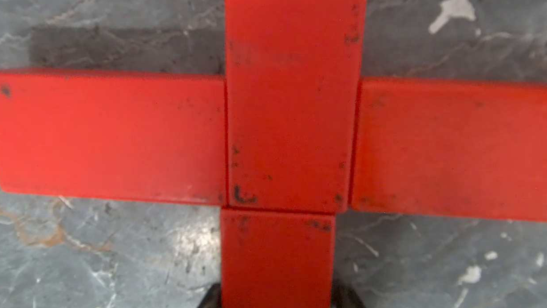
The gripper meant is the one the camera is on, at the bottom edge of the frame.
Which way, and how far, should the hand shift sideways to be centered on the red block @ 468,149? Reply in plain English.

4.1 cm right, approximately.

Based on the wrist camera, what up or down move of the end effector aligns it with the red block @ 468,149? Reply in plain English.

Estimate: 5.4 cm up.

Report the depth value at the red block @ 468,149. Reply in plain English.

About 6.8 cm.

